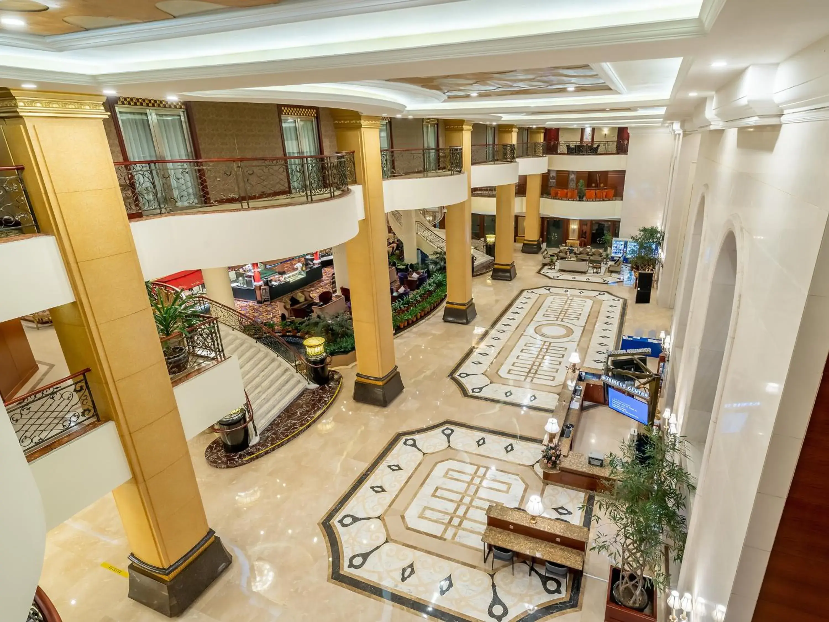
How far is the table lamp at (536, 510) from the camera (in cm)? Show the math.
Endpoints: (529, 497), (536, 522)
Real size ≈ 32.4 cm
Size in pixels = √((536 - 529)² + (522 - 497)²) = 26 px
Focal length ≈ 470 px
Depth = focal length × real size / size in pixels = 470 × 32.4 / 26 = 585.7 cm
